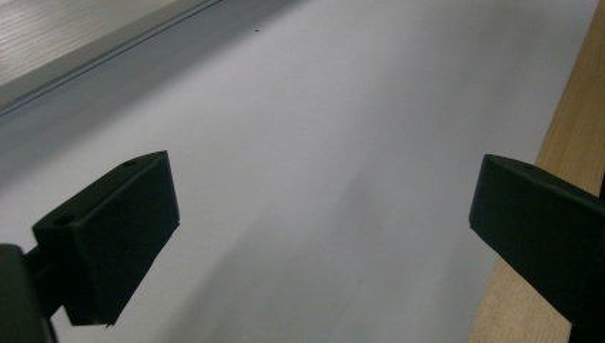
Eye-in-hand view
pixel (87, 272) distance from pixel (420, 129) (m) ... 0.171
viewer distance to pixel (87, 272) (m) ... 0.062
range pixel (455, 235) to pixel (527, 309) (m) ... 0.040
